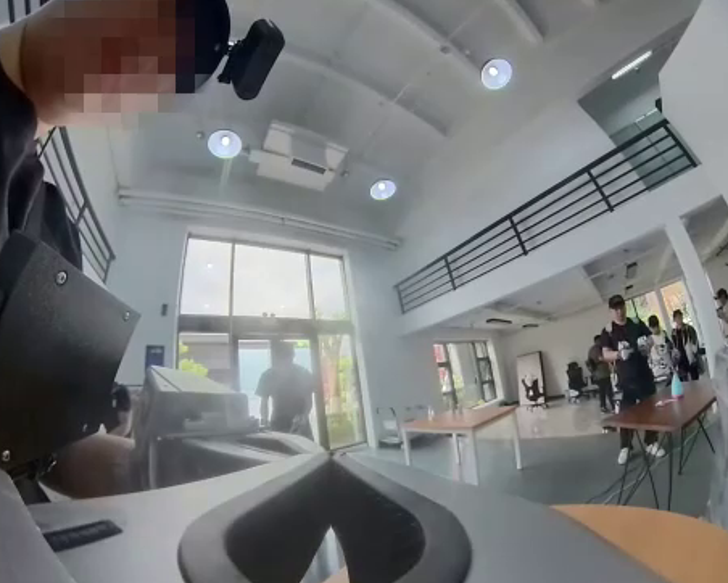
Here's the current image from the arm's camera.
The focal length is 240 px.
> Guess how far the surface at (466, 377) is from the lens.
788.5 cm
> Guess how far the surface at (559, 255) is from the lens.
388.0 cm
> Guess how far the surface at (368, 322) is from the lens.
637.9 cm
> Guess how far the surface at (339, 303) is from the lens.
656.2 cm
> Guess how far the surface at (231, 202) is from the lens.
505.0 cm
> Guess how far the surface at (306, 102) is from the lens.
451.5 cm
